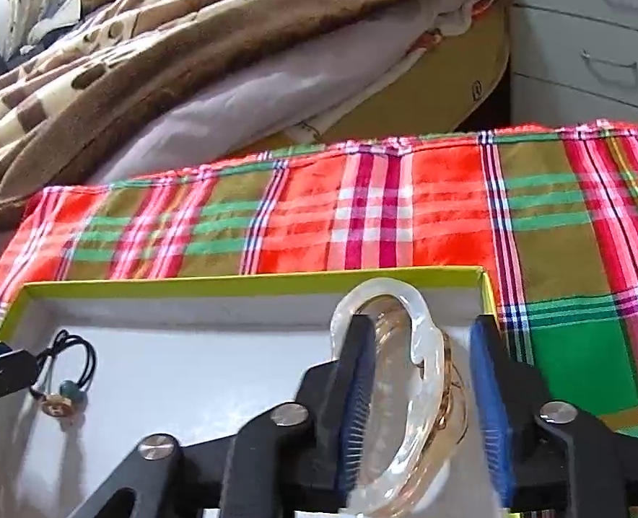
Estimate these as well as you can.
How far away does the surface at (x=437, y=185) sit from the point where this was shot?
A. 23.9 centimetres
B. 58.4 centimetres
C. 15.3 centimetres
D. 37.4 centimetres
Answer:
A. 23.9 centimetres
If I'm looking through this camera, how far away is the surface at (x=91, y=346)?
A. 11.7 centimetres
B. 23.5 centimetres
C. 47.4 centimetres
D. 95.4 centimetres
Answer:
B. 23.5 centimetres
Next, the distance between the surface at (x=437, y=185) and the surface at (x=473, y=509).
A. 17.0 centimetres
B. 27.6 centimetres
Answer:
A. 17.0 centimetres
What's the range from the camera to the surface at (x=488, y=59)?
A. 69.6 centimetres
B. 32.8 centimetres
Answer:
A. 69.6 centimetres
